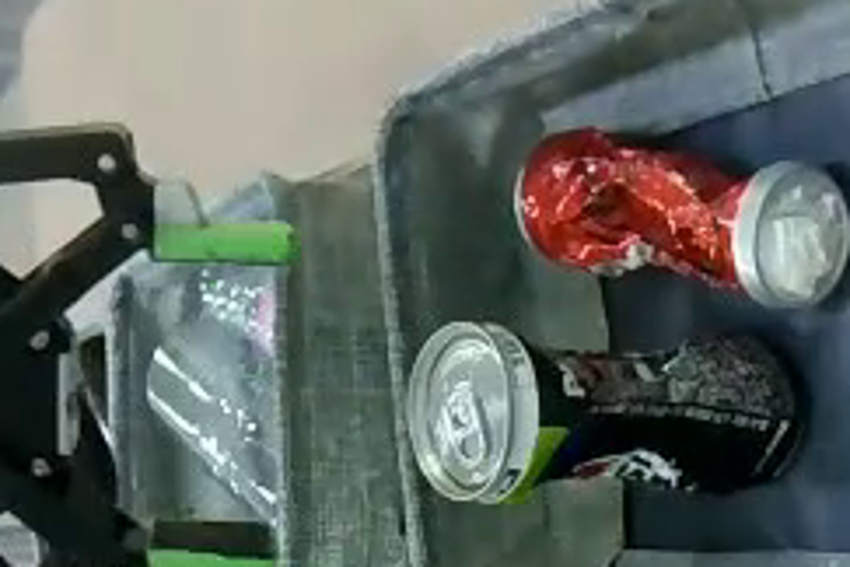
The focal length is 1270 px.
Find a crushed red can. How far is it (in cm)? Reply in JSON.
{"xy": [610, 208], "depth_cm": 45.2}
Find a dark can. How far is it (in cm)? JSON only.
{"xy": [508, 418], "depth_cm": 37.2}
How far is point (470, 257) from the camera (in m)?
0.527
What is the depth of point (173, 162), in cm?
91.3
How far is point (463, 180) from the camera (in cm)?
52.4
